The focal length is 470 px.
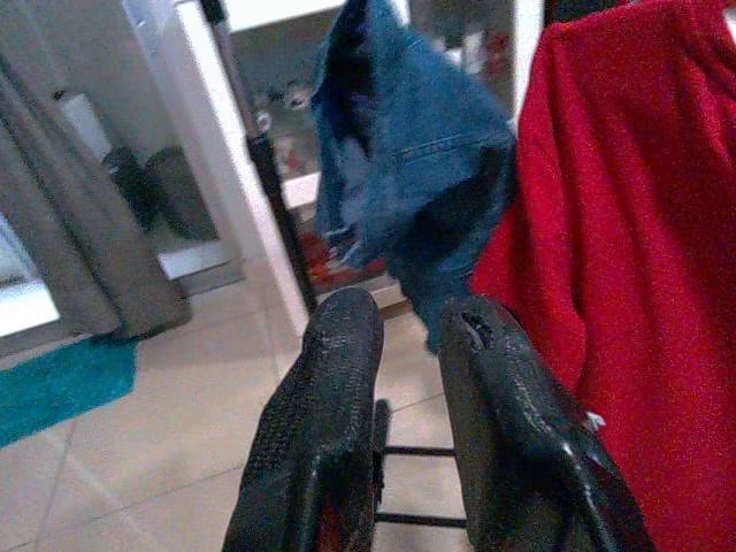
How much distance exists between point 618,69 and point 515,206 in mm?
118

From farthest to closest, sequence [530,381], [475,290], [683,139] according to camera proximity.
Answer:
1. [475,290]
2. [683,139]
3. [530,381]

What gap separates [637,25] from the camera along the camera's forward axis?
30.7 cm

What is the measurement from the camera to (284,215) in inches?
22.90

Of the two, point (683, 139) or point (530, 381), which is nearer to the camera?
point (530, 381)

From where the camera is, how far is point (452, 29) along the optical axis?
0.997m

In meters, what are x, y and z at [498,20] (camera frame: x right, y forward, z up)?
(0.272, 1.007, 0.549)

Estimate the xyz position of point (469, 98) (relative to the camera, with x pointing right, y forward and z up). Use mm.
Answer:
(78, 374, 141)

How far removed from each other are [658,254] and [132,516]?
1.053 meters

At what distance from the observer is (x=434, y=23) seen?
0.974 metres

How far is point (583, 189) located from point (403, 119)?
15.8 centimetres

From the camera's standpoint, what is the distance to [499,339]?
0.074 meters

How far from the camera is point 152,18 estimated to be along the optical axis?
116.4cm

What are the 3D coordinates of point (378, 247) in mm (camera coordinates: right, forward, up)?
(6, 461, 27)

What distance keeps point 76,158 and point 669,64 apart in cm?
118.0

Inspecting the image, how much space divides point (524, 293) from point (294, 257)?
33.0 cm

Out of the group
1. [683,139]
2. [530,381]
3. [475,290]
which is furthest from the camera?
[475,290]

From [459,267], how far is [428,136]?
13.9 centimetres

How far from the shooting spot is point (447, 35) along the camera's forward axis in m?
1.000

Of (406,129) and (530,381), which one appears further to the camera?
(406,129)

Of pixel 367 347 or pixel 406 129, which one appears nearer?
pixel 367 347

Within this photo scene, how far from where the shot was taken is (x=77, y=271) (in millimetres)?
1172

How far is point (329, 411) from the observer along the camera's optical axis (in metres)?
0.063
